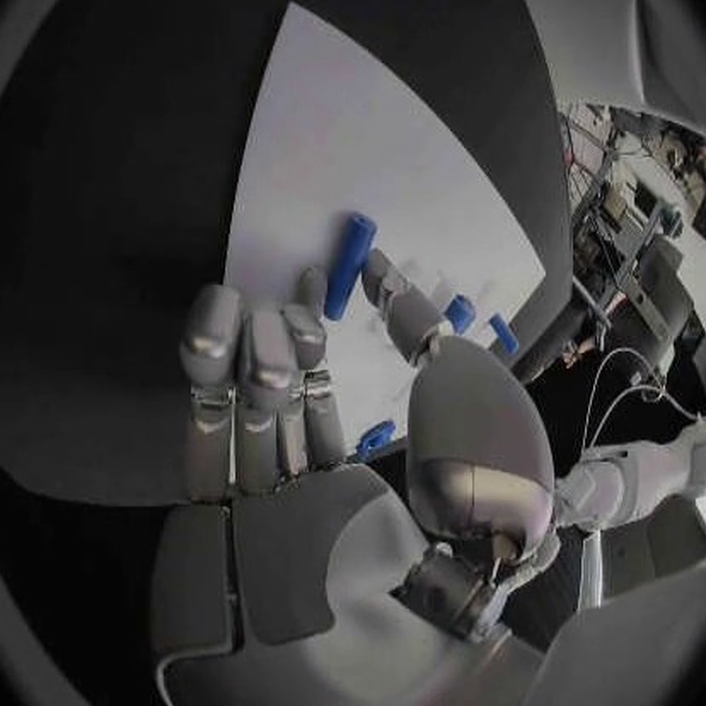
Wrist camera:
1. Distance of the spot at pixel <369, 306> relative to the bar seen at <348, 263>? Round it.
roughly 5cm
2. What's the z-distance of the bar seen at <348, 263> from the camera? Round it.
roughly 11cm
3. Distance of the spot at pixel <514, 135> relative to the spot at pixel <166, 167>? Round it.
roughly 20cm
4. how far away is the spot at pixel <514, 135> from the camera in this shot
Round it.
roughly 10cm
